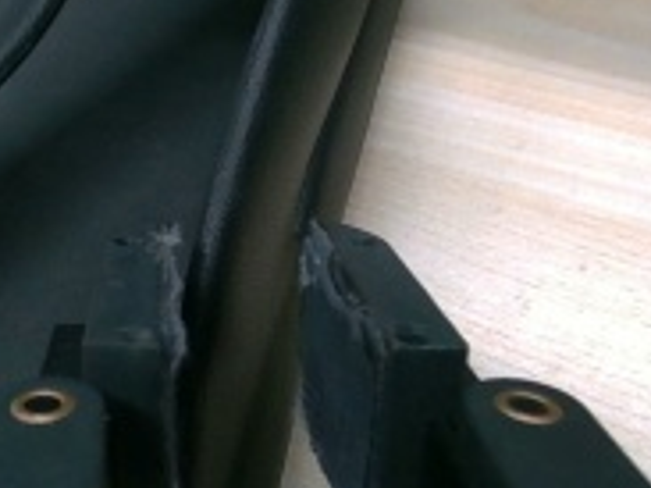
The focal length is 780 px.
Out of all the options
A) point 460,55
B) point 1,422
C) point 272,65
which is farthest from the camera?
point 460,55

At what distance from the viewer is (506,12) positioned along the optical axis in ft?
0.636

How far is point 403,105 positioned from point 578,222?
46 millimetres

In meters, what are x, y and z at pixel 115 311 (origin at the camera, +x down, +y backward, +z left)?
(0.007, -0.077, 0.021)

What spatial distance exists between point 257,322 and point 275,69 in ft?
0.107

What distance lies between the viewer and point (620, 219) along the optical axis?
16.1 centimetres

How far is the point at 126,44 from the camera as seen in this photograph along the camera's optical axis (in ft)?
0.605

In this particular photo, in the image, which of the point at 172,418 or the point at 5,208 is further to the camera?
the point at 5,208

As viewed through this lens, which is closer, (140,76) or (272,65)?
(272,65)

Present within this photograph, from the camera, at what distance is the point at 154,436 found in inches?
2.89

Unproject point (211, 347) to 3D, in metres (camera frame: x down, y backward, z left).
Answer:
(0.012, -0.089, 0.013)

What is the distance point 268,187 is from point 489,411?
0.129 ft

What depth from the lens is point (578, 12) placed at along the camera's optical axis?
192 mm

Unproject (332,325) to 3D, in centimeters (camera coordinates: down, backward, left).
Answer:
(0.9, -8.8, 0.0)

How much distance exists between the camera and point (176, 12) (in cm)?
18.9

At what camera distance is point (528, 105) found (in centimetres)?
17.8

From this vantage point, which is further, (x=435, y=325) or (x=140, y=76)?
(x=140, y=76)

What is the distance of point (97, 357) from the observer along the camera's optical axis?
7.1 cm

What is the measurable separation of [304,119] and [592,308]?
72 mm

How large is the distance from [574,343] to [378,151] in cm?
5.6

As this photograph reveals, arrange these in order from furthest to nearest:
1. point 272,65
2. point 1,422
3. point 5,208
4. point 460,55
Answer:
point 460,55
point 5,208
point 272,65
point 1,422

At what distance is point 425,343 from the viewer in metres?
0.076
